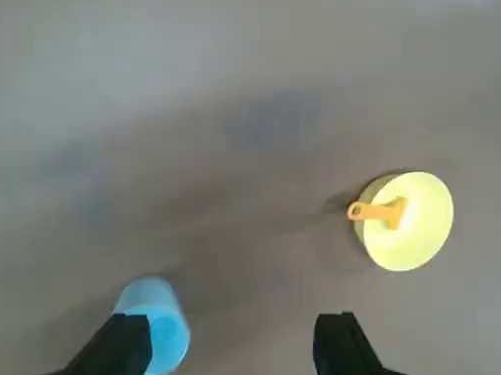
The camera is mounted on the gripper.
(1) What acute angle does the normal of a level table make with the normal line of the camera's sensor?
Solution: 19 degrees
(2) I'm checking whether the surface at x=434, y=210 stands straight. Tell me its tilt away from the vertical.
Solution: 28 degrees
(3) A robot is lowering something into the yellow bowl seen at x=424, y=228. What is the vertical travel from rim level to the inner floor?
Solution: 3.9 cm
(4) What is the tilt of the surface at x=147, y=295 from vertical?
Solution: 8 degrees
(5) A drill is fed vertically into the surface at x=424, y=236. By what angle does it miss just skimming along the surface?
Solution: 28 degrees
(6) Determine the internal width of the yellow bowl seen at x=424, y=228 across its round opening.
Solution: 10.9 cm
